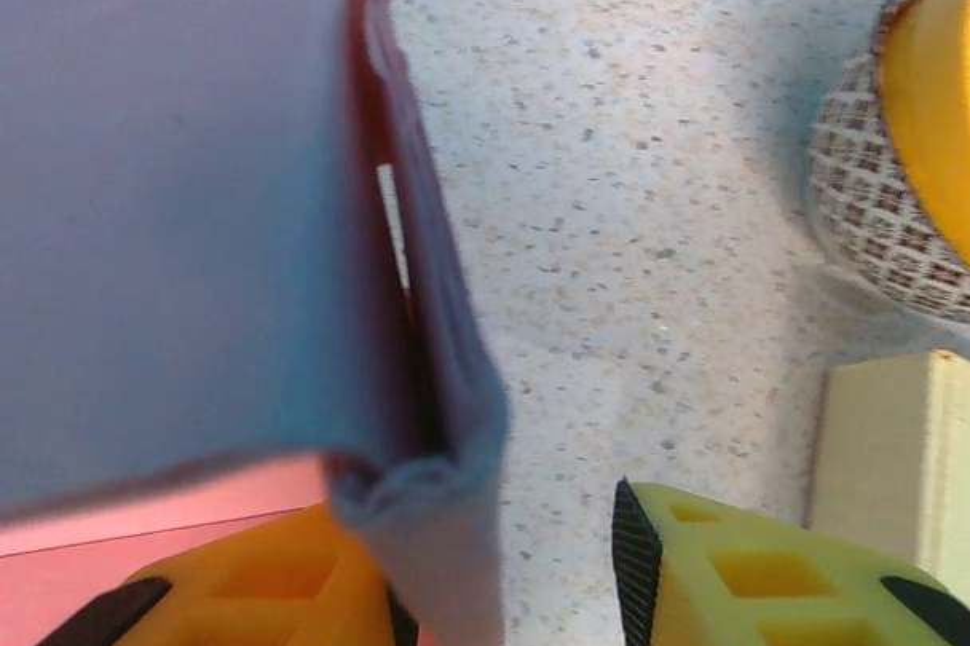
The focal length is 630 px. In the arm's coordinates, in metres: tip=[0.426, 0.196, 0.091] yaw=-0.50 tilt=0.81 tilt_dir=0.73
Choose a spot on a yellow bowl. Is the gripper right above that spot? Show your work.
Yellow bowl: pixel (951, 56)
Where the gripper would land: (424, 495)
Offset right in the image ≈ 0.112 m
Offset up in the image ≈ 0.103 m
Image right, in the arm's axes = (cos(yaw), sin(yaw)) = (cos(-0.50), sin(-0.50)) = (0.878, -0.479)
Image up, in the arm's axes = (-sin(yaw), cos(yaw)) = (0.479, 0.878)
Move = offset right · image right + offset up · image up = 0.112 · (0.878, -0.479) + 0.103 · (0.479, 0.878) = (0.148, 0.037) m
Goal = tip + move = (0.426, 0.196) + (0.148, 0.037) = (0.574, 0.233) m
Distance to move = √(0.148² + 0.037²) = 0.153 m
Lined up (within 0.02 m)? 0.153 ≥ 0.02, so no
